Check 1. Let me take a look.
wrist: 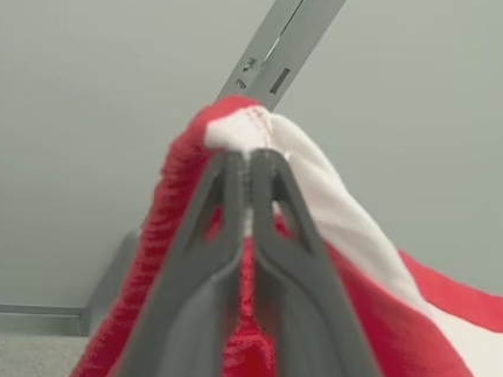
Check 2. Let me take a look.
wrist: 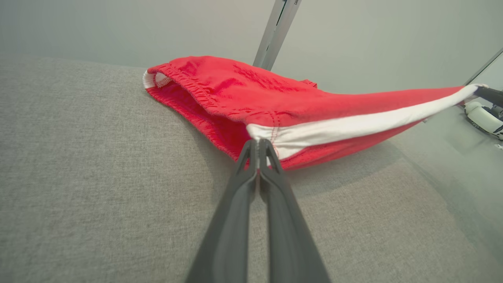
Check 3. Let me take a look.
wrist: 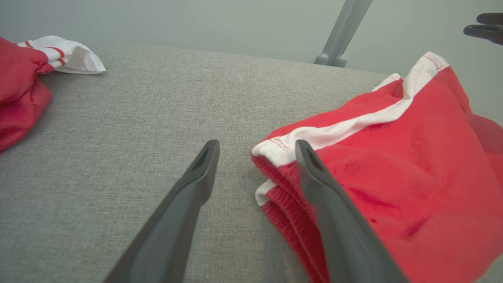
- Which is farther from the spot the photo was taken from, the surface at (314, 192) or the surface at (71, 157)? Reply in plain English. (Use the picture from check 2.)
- Of the surface at (314, 192) and the surface at (71, 157), the more remote from the camera is the surface at (314, 192).
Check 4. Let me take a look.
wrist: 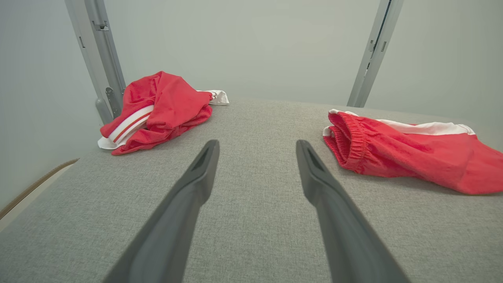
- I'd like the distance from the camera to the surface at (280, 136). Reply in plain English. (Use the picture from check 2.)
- The distance between the camera and the surface at (280, 136) comes out to 13.0 cm.
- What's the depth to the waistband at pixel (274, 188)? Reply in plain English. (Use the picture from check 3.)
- Seen from the camera, the waistband at pixel (274, 188) lies at a depth of 12.3 cm.
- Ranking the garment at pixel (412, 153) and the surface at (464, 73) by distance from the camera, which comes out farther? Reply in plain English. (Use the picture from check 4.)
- In terms of distance to the camera, between the garment at pixel (412, 153) and the surface at (464, 73) the larger belongs to the surface at (464, 73).
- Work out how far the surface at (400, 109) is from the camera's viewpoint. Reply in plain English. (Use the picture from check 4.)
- The surface at (400, 109) appears at a camera distance of 80.4 cm.
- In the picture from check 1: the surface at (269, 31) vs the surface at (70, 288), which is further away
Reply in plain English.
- Of the surface at (269, 31) and the surface at (70, 288), the one farther from the camera is the surface at (70, 288).
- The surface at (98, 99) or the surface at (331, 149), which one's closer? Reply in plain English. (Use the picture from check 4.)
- Measured from the camera, the closer of the surface at (331, 149) and the surface at (98, 99) is the surface at (331, 149).
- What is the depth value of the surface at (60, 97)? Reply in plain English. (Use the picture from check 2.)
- Seen from the camera, the surface at (60, 97) lies at a depth of 17.6 cm.
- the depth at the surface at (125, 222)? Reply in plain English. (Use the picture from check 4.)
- The distance from the camera to the surface at (125, 222) is 20.3 cm.
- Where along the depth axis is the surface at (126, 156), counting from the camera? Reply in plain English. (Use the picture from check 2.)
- The distance between the camera and the surface at (126, 156) comes out to 15.5 cm.
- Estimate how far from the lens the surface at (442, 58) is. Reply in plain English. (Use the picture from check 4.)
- In camera coordinates, the surface at (442, 58) has a depth of 68.3 cm.
